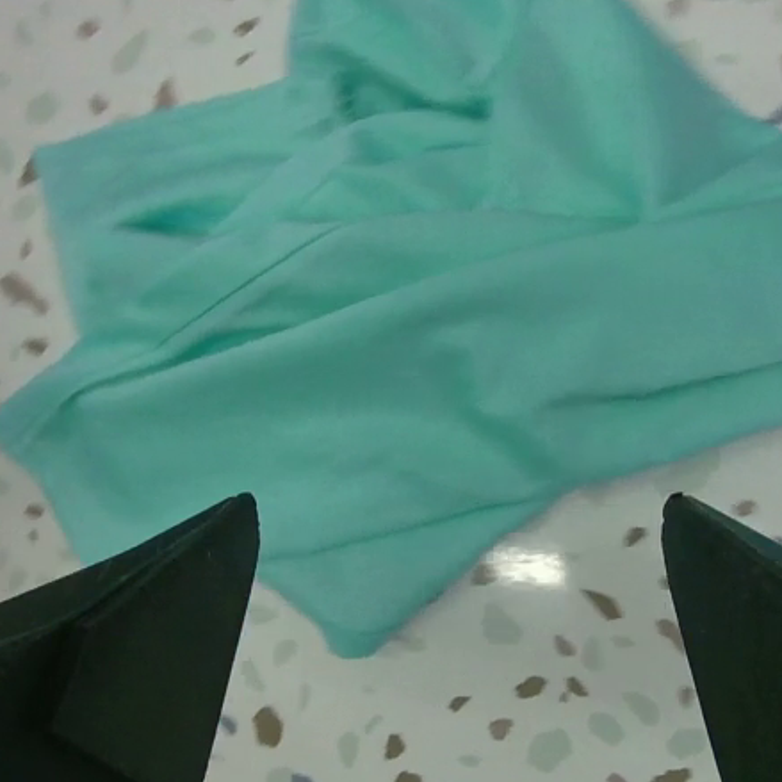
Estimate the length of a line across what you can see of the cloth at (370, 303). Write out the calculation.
True size ≈ 34.8 cm
Endpoints: (41, 483), (733, 106)
Size in pixels = √((733 − 41)² + (483 − 106)²) = 788 px
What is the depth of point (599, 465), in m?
0.28
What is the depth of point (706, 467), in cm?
27.7
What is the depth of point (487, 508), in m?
0.28
